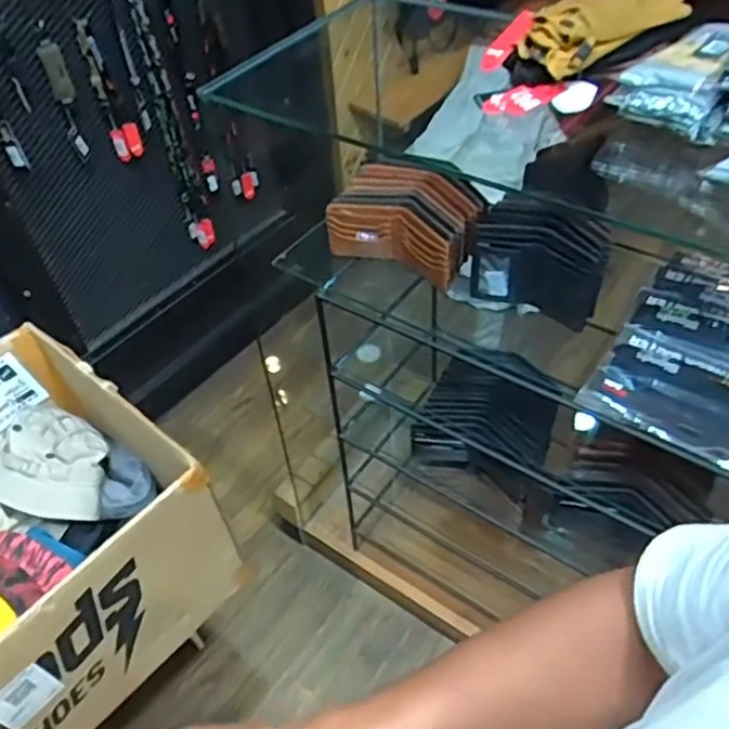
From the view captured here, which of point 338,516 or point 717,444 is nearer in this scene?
point 717,444

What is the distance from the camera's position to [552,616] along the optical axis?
0.440m

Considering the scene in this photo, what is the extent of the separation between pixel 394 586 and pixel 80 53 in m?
1.321

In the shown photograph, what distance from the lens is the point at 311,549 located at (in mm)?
1727

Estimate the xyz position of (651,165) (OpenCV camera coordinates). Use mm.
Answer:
(310, -215, 751)

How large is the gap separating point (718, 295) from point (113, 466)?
1002 millimetres

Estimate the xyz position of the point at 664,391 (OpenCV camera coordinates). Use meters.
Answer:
(0.369, 0.033, 0.854)

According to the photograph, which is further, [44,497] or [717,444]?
[44,497]

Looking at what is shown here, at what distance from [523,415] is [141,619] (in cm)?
69.7

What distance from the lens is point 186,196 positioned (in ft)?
5.731

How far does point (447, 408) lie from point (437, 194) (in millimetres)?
367

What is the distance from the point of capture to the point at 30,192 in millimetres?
1394

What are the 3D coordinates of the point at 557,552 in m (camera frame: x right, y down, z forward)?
(0.315, 0.309, 1.133)

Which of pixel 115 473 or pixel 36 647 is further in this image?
pixel 115 473

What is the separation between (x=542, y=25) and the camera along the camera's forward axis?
2.582 feet

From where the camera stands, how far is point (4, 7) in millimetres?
1227

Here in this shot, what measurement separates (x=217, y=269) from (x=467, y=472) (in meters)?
1.016

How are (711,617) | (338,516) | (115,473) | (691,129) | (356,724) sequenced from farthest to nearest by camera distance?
1. (338,516)
2. (115,473)
3. (691,129)
4. (356,724)
5. (711,617)

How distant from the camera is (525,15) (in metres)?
0.793

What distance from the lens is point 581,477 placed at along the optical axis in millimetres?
1081

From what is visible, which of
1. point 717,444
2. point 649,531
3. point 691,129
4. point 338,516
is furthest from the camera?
point 338,516

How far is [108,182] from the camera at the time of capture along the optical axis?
1.566 metres

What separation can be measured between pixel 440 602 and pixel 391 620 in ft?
0.425
